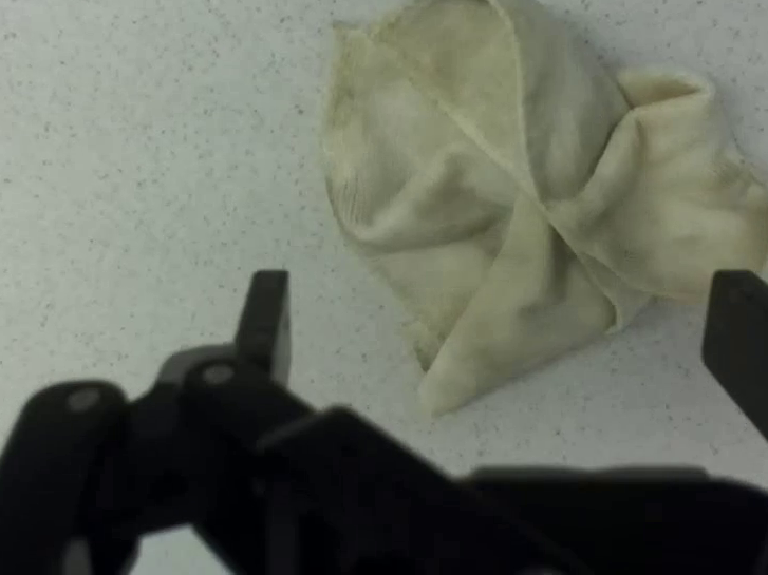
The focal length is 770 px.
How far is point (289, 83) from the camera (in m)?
0.320
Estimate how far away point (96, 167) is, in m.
0.333
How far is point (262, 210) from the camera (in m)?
0.338
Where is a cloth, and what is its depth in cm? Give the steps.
Pixel: (545, 191)
Opposite edges: (346, 237), (712, 88)
Size in the image = sqrt((712 - 346)**2 + (237 - 88)**2) = 395 px
Real size ~ 15.2 cm
Distance = focal length * real size / size in the image = 770 * 15.2 / 395 = 29.6 cm
